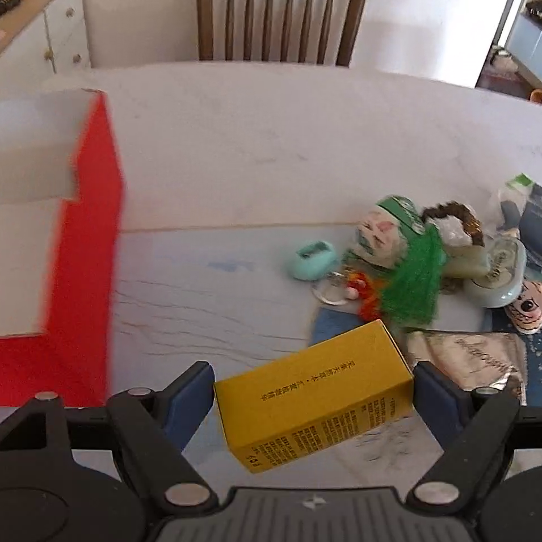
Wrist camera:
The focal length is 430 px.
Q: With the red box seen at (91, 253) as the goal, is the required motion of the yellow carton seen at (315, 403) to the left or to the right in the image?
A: Left.
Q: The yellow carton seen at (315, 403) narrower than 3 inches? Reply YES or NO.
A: YES.
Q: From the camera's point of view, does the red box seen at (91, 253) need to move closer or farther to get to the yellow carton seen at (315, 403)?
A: Closer.
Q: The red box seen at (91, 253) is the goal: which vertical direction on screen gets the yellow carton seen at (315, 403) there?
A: Up.
